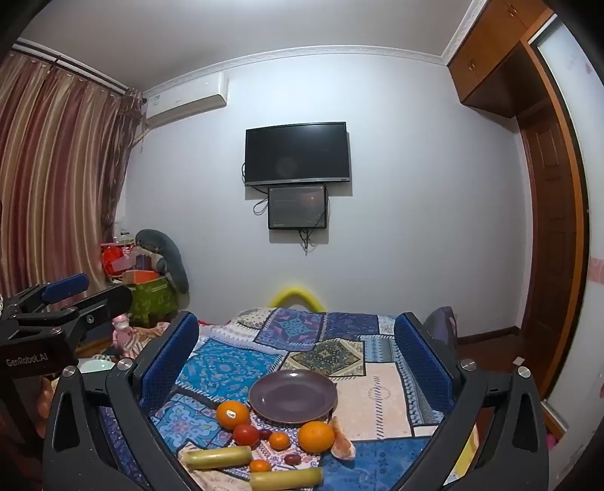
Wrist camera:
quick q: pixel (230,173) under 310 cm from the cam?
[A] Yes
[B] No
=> A
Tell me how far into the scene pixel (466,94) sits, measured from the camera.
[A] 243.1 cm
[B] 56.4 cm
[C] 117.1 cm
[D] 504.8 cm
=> C
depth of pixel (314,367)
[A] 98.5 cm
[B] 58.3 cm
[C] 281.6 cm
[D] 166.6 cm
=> B
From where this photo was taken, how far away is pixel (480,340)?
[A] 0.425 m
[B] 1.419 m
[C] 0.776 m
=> B
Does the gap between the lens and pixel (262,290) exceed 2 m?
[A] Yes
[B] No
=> B
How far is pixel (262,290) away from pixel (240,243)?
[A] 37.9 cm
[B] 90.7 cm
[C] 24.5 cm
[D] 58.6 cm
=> A
